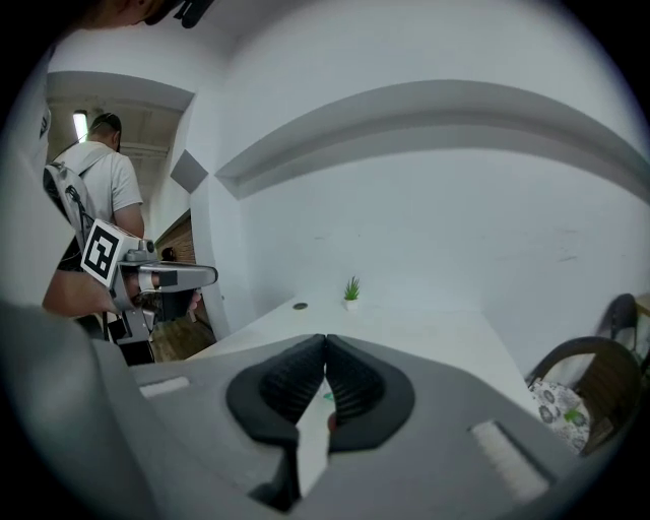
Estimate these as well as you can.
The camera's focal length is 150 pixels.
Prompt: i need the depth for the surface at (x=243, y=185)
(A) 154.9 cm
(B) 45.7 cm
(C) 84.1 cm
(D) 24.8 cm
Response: (C)

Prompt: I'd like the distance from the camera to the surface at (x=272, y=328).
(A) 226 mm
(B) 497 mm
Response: (B)

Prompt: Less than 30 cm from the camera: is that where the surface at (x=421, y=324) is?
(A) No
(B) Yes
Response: (A)

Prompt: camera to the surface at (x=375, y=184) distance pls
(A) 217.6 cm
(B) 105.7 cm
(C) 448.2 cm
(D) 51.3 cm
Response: (D)

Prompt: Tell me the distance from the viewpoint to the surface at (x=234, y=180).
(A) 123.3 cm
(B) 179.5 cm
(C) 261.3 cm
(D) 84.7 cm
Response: (D)

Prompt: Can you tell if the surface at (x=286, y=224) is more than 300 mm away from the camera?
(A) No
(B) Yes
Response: (B)

